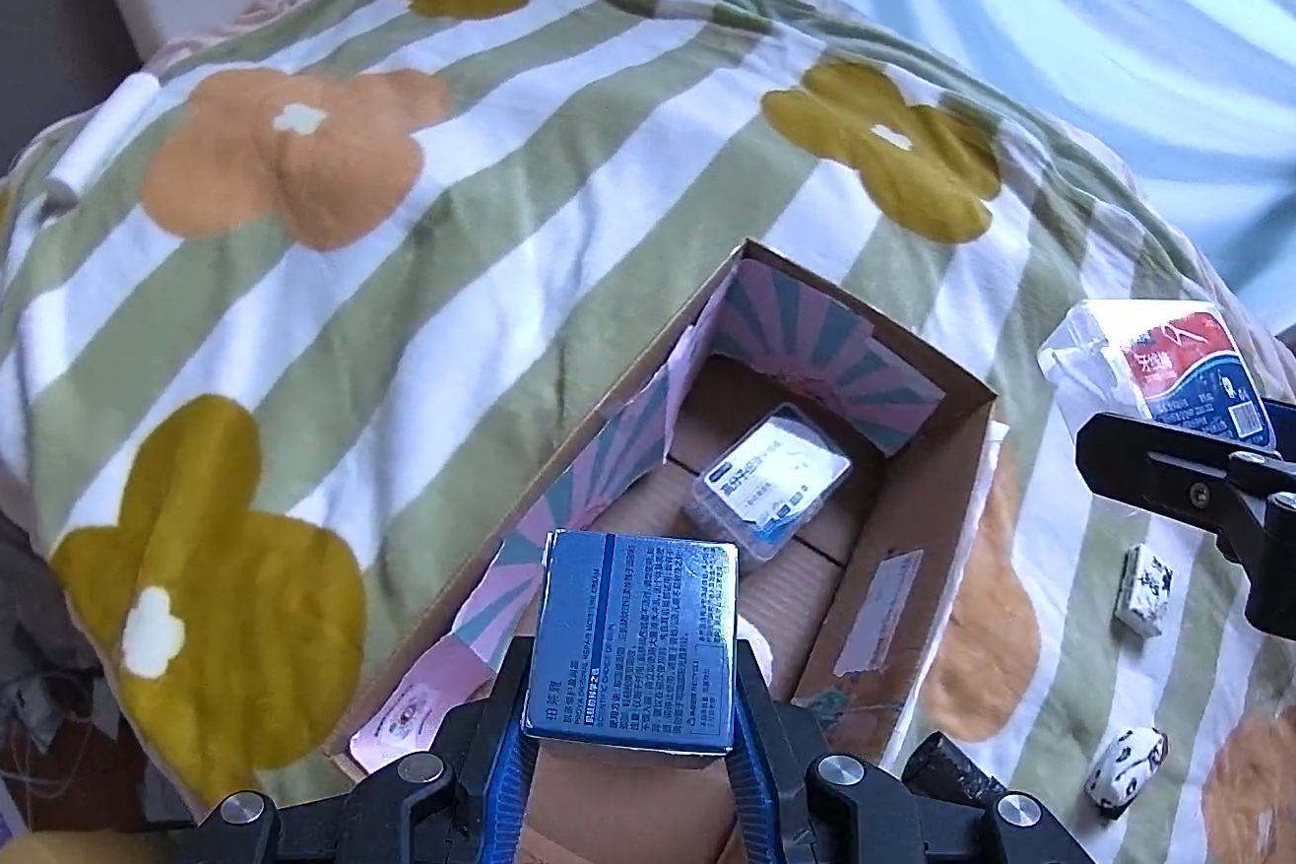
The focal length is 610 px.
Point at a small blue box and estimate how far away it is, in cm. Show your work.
Location: (633, 649)
Endpoints: (537, 633), (734, 651)
Apparent size = √((734 - 537)² + (651 - 633)²) = 198 px
Real size ≈ 3.3 cm
Depth = focal length × real size / apparent size = 610 × 3.3 / 198 = 10.2 cm
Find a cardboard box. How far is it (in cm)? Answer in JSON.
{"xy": [633, 858], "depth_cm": 25.9}
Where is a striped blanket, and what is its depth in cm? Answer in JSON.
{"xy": [387, 232], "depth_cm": 36.6}
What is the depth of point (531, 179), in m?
0.417
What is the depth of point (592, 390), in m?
0.362
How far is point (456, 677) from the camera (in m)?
0.244
